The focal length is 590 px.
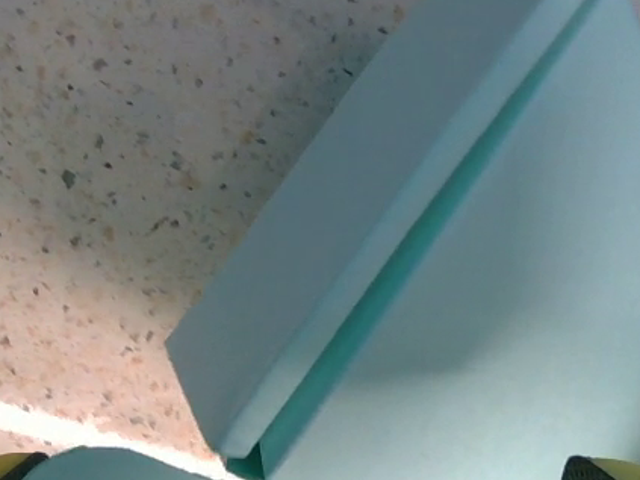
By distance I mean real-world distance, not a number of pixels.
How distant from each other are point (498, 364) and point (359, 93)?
6.6 centimetres

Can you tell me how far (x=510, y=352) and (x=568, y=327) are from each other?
0.055ft

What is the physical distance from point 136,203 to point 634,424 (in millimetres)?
140

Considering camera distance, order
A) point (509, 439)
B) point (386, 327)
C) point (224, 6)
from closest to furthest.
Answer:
1. point (386, 327)
2. point (509, 439)
3. point (224, 6)

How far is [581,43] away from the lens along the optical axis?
11.0cm

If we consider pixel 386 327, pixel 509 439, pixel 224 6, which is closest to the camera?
pixel 386 327

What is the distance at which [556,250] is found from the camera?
121mm

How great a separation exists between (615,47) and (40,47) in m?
0.12

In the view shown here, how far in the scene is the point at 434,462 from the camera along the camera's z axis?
0.12 metres

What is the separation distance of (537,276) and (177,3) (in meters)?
0.11

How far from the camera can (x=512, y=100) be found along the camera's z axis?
108 millimetres

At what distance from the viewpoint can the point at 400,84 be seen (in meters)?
0.12

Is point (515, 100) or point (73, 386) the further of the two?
point (73, 386)

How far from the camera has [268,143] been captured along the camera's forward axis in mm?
160

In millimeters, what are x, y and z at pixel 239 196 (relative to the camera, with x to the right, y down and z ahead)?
(-22, -12, 160)

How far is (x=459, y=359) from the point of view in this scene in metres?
0.12

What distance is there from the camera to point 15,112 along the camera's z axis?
0.14 metres

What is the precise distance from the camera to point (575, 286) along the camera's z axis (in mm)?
126

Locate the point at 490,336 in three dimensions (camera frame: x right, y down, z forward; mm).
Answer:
(34, 19, 118)

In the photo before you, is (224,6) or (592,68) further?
(224,6)

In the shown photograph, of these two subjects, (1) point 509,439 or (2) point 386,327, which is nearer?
(2) point 386,327

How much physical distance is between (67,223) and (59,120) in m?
0.03

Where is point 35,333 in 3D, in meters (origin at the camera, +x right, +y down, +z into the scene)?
(-0.074, 0.024, 0.148)
